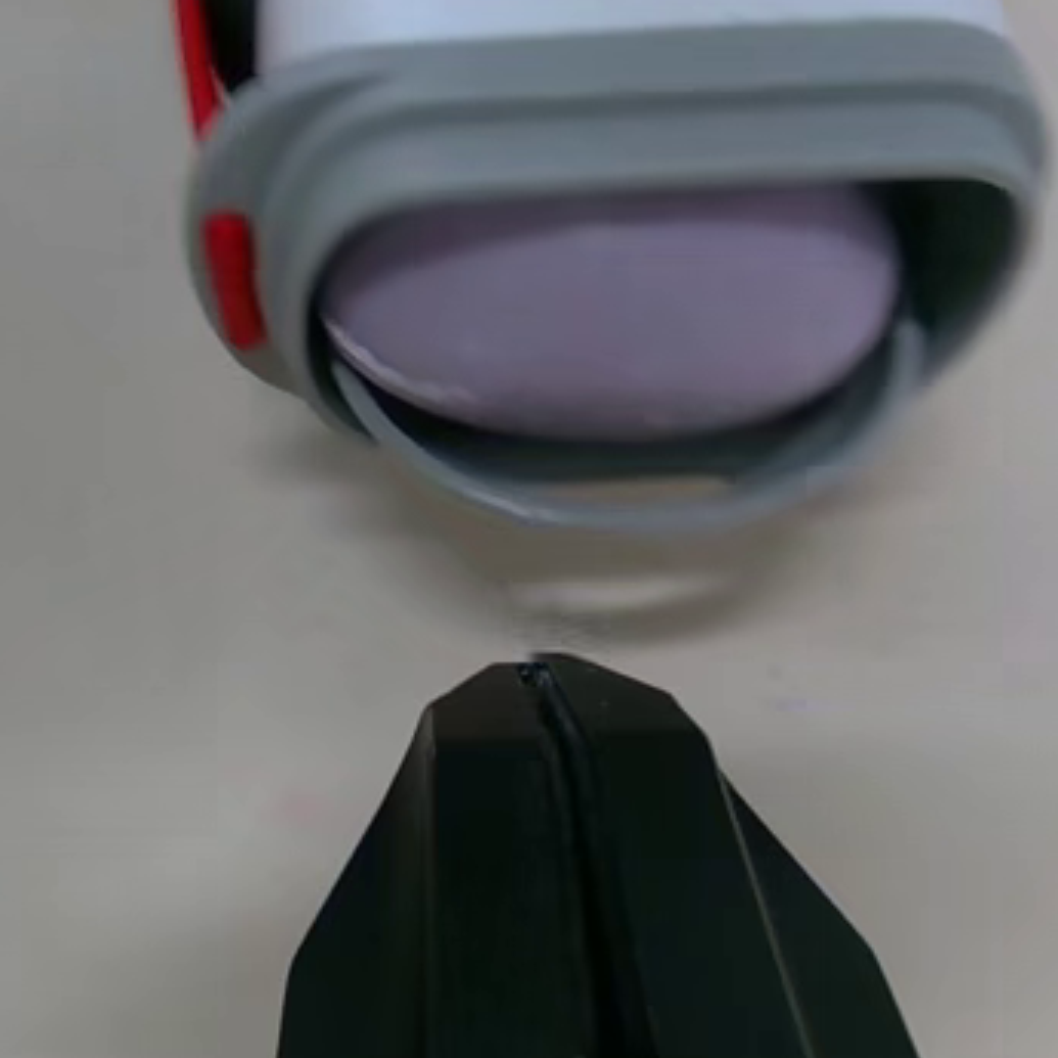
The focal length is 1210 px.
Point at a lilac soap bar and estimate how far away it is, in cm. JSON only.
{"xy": [611, 308], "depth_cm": 9.8}
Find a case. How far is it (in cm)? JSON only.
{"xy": [611, 4], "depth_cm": 9.4}
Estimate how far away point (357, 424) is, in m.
0.111
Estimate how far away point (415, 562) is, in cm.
13.0
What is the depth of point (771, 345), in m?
0.100
